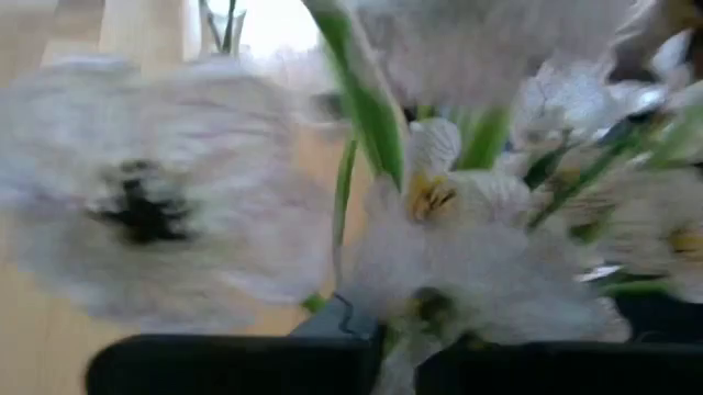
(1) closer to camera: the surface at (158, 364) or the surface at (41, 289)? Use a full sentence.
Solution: When the surface at (158, 364) and the surface at (41, 289) are compared by distance to the camera, the closer is the surface at (158, 364).
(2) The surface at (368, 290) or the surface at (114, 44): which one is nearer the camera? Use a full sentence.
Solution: Of the surface at (368, 290) and the surface at (114, 44), the one in front from the camera's view is the surface at (368, 290).
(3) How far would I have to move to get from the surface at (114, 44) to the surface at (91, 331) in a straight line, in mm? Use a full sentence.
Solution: distance from the surface at (114, 44) to the surface at (91, 331) is roughly 359 millimeters
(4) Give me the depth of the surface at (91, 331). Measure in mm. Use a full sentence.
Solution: The z-distance from the camera to the surface at (91, 331) is 282 millimeters.
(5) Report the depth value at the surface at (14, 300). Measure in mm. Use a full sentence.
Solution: From the viewpoint of this photo, the surface at (14, 300) is 275 millimeters away.
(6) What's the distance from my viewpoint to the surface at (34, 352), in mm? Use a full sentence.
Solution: In this image, the depth of the surface at (34, 352) is roughly 262 millimeters.
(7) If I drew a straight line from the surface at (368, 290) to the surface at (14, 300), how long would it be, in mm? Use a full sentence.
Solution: The straight-line distance between the surface at (368, 290) and the surface at (14, 300) is 339 millimeters.
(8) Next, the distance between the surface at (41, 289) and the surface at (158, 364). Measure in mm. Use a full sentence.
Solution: The surface at (41, 289) and the surface at (158, 364) sit about 345 millimeters from each other.
